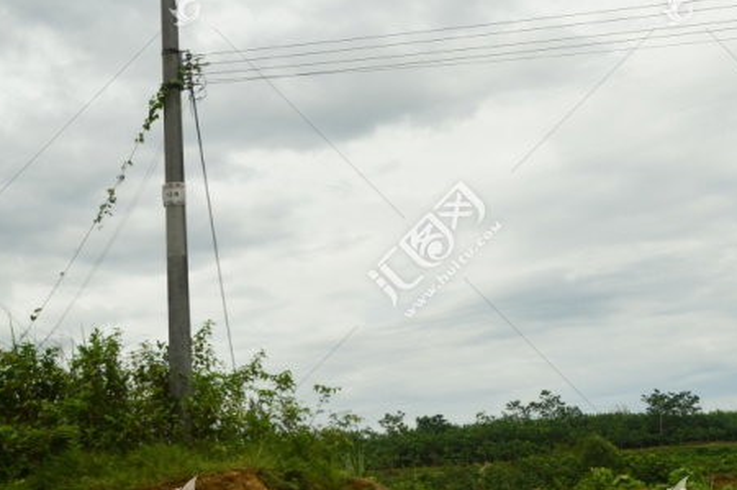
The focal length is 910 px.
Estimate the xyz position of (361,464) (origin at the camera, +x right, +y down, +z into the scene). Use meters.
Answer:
(-0.07, 2.46, 10.15)

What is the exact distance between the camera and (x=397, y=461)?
1894cm

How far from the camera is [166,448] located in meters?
8.70

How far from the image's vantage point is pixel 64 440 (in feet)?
28.9

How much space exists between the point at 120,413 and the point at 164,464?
1.12m

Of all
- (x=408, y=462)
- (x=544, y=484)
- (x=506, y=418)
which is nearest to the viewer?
(x=544, y=484)

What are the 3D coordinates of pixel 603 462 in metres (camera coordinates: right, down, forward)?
(4.57, 4.24, 17.30)

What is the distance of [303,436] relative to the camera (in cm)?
934

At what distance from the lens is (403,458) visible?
63.7 feet

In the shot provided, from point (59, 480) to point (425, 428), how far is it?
1461cm

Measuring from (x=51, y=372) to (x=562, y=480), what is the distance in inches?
388

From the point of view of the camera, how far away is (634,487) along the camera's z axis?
1322cm

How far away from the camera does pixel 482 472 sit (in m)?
16.3

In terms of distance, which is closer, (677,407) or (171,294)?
(171,294)

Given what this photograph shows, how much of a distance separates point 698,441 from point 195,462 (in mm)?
19914

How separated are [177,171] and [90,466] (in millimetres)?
3122

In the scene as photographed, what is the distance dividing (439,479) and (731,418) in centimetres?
1565

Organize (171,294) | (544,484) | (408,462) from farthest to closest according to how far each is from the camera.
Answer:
(408,462)
(544,484)
(171,294)

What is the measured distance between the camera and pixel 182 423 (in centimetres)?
918

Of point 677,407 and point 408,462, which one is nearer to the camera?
point 408,462

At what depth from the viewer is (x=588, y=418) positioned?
81.9 ft

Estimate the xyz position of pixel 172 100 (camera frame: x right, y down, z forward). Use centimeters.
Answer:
(-208, -154, 994)
